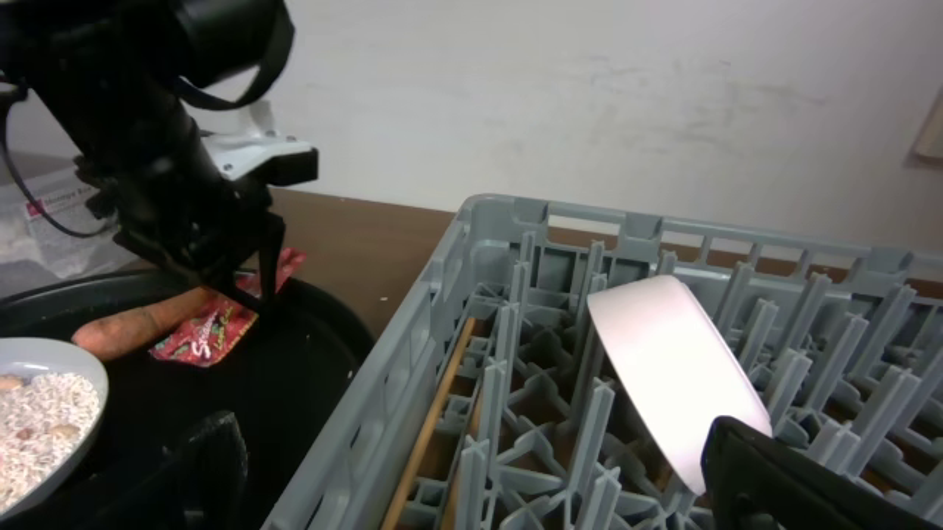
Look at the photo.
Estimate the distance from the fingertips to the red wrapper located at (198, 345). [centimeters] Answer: 33.8
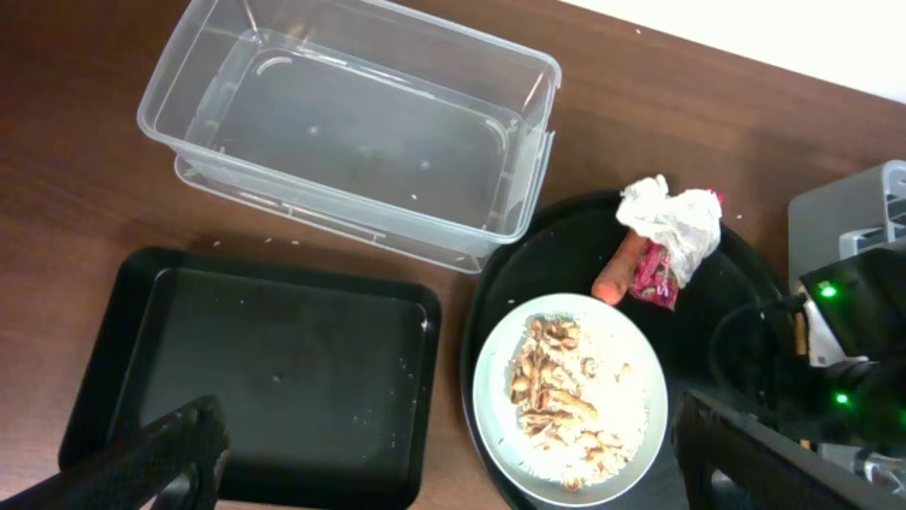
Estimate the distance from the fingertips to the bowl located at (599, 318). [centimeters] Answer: 38.2
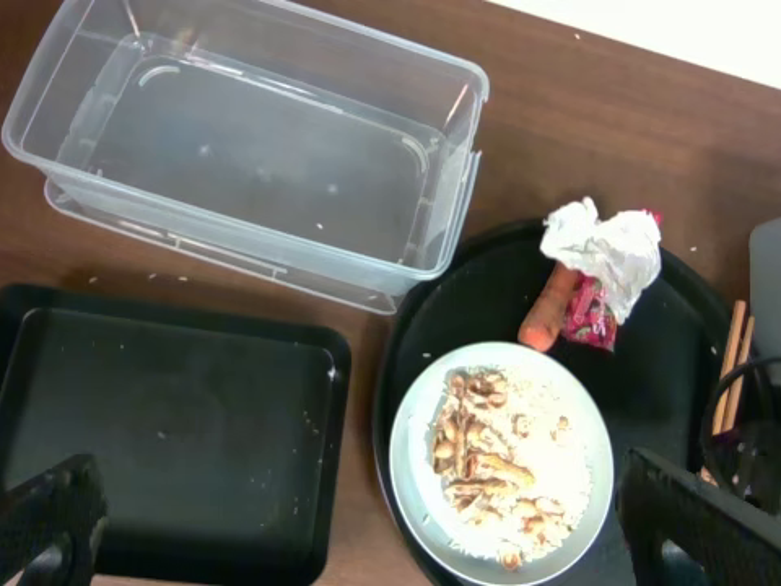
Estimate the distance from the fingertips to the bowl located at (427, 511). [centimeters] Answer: 35.2
